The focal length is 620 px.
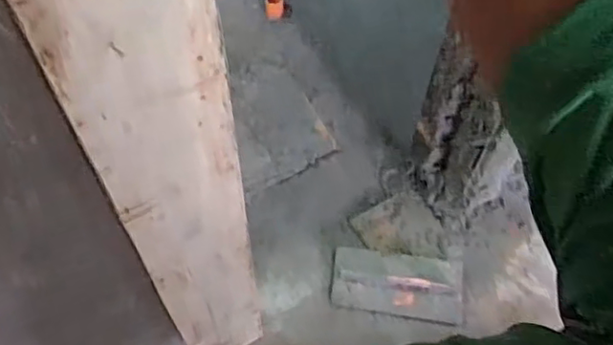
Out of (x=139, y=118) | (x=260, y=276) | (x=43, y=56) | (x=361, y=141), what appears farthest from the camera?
(x=361, y=141)

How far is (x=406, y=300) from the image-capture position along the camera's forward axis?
5.563 feet

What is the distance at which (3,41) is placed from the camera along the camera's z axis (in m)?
0.523

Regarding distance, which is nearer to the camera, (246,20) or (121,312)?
(121,312)

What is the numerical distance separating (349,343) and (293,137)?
2.158 ft

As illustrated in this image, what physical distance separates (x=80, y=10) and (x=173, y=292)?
2.250 feet

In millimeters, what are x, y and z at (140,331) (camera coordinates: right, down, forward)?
(-322, 307, 1183)

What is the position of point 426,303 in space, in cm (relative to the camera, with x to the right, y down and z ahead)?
(31.8, 35.0, 168.5)

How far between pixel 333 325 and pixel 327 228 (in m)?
0.297

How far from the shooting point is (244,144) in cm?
194.0

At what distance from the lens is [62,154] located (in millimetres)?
687

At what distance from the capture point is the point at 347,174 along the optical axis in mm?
1921

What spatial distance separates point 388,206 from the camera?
6.081 ft

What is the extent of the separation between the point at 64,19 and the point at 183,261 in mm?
576

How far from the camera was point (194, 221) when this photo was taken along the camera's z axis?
36.49 inches

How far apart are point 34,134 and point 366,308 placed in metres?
1.227

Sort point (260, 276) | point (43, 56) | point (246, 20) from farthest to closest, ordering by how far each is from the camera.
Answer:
point (246, 20) > point (260, 276) > point (43, 56)

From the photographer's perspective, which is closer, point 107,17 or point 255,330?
point 107,17

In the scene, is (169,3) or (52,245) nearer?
(169,3)

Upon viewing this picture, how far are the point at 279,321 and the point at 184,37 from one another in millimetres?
1196

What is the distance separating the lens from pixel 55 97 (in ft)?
1.921

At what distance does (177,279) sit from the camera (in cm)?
106.7

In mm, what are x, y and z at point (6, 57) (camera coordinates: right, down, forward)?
(-271, -103, 538)
